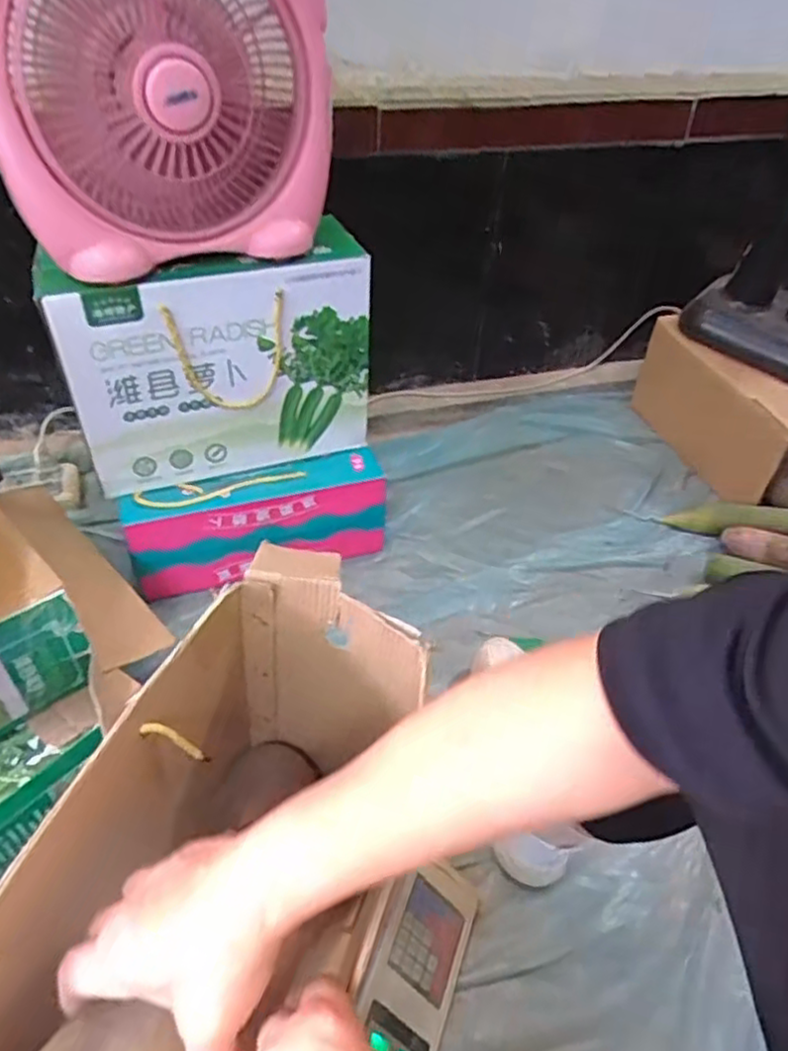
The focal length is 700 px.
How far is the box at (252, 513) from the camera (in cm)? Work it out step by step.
Edges: (128, 550), (387, 498)
Real span ≈ 35.3 cm
Span in pixels = √((387 - 128)² + (550 - 498)²) = 264 px
Distance from the camera = focal length × real span / span in pixels = 700 × 35.3 / 264 = 93.6 cm
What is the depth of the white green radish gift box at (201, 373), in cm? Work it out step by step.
Edges: (33, 299), (370, 299)
Real span ≈ 40.7 cm
Span in pixels = 370 - 33 = 337 px
Distance from the camera = focal length × real span / span in pixels = 700 × 40.7 / 337 = 84.5 cm
